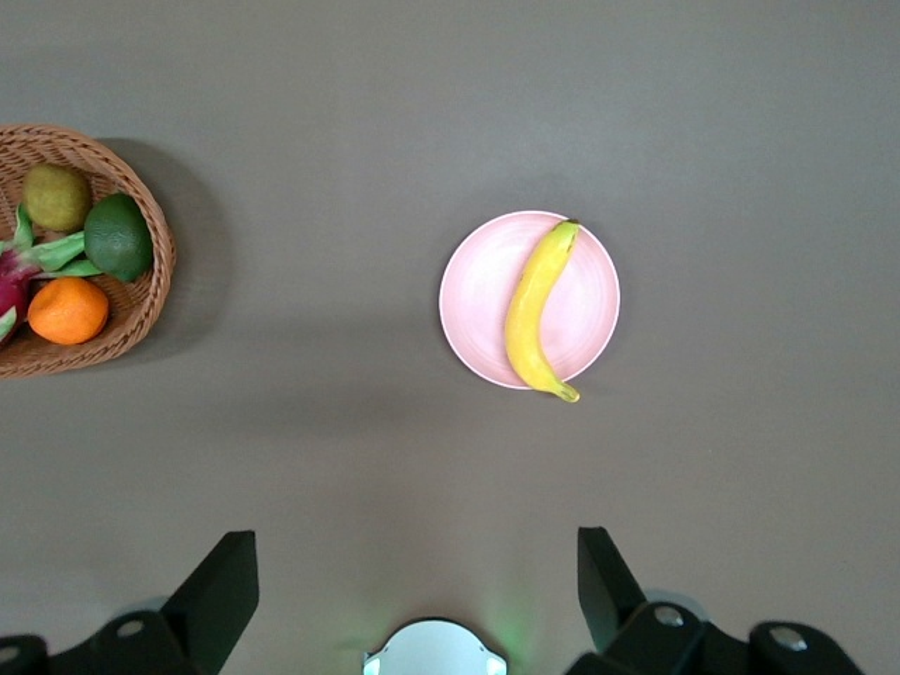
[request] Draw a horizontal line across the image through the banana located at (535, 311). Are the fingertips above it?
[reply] No.
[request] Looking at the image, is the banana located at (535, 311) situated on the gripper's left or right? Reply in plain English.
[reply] With respect to the fingers, the banana located at (535, 311) is located on the right.
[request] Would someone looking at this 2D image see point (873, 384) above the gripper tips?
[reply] Yes.
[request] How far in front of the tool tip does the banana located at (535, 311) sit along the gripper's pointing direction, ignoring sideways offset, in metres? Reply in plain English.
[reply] In the gripper's forward direction, the gap from the tips to the banana located at (535, 311) measures 0.435 m.
